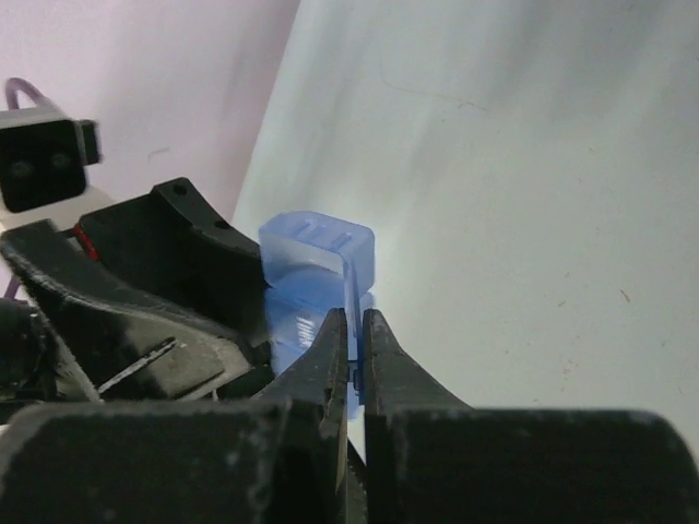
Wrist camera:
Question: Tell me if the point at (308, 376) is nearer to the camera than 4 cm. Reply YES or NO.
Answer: NO

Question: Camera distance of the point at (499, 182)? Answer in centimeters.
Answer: 33 cm, roughly.

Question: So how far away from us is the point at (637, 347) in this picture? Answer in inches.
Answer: That's 10 in.

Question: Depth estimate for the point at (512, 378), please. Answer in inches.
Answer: I'd estimate 12 in.

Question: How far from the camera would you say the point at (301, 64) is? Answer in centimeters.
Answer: Its depth is about 60 cm.

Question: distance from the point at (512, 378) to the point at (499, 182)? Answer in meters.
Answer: The distance is about 0.13 m.

